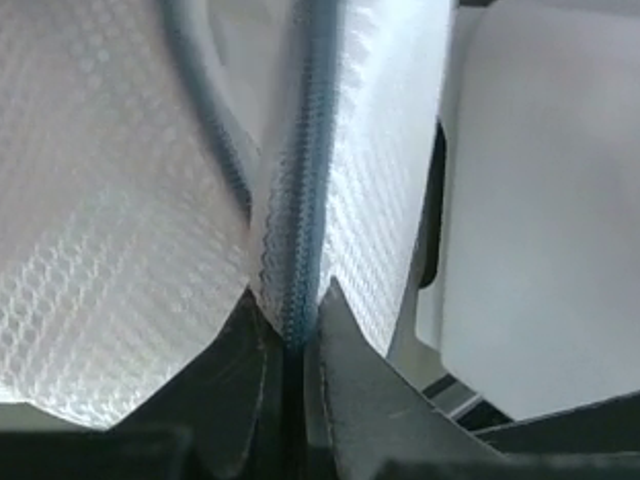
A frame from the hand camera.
For this image, determine the depth of the point at (27,355).
(A) 177.6 cm (B) 38.6 cm (C) 82.8 cm (D) 18.0 cm
=> D
Which is more close to camera, the point at (230,81) or the point at (478,241)?
(A) the point at (230,81) (B) the point at (478,241)
=> A
Depth to the point at (54,109), please.
(A) 4.6 cm (B) 16.1 cm (C) 8.6 cm
=> B
Need depth of the point at (396,423) from the camera.
(A) 5.8 cm (B) 11.6 cm (C) 8.2 cm
=> C
